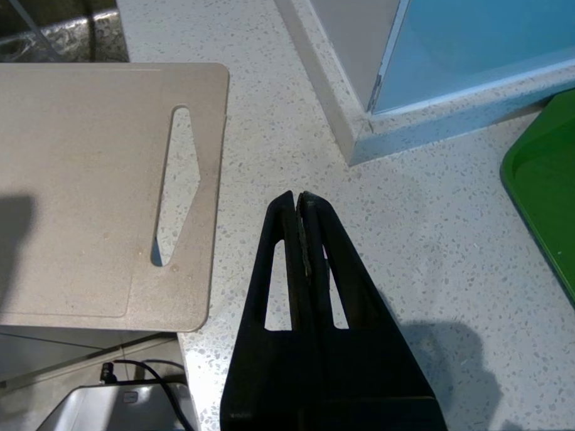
pixel (493, 412) camera distance (m):
0.304
closer one (pixel (268, 106), pixel (2, 312)):
pixel (2, 312)
camera range to pixel (53, 113) (m):
0.392
dist pixel (53, 113) to pixel (2, 312) (m):
0.197
pixel (334, 67) distance to camera (m):
0.356
real distance pixel (326, 186) to pixel (442, 123) (m):
0.113
